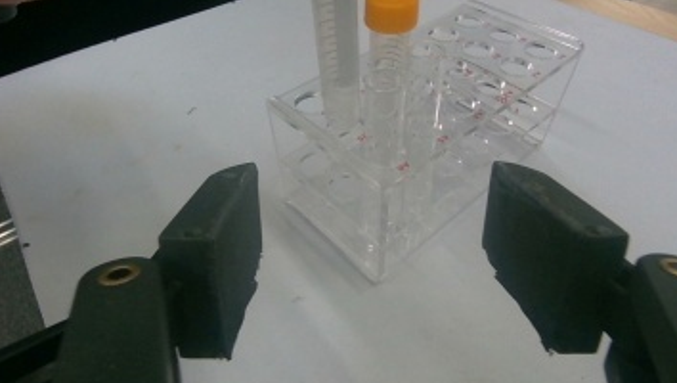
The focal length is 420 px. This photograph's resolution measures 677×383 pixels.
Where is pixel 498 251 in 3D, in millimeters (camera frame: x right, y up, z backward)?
(39, -15, -100)

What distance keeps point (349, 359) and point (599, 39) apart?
1.164ft

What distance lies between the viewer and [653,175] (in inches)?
9.95

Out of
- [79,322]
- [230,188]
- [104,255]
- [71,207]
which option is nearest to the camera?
[79,322]

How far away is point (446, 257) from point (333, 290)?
0.204 ft

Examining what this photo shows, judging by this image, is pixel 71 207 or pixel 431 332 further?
pixel 71 207

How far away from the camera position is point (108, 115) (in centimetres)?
31.7

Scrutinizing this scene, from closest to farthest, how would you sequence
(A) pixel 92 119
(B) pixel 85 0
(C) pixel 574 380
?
1. (C) pixel 574 380
2. (A) pixel 92 119
3. (B) pixel 85 0

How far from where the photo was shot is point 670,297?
0.204 ft

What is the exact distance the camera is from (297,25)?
0.400m

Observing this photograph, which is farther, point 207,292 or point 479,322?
point 479,322

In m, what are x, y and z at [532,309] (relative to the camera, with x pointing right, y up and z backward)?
(0.041, -0.025, -0.087)

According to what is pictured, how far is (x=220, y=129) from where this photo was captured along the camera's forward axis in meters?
0.300

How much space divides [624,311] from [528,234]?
0.073 feet

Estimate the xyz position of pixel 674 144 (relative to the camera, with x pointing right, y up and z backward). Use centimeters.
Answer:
(22.2, 3.1, -27.0)

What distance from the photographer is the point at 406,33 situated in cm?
16.0

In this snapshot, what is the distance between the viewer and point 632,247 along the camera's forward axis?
0.218 metres

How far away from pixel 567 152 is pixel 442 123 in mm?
131

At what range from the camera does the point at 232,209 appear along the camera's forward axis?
85 millimetres

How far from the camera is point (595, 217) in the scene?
0.257ft

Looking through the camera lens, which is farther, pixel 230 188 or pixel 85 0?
pixel 85 0

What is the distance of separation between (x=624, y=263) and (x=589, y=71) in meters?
0.314

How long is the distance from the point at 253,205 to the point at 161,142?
22.3 cm
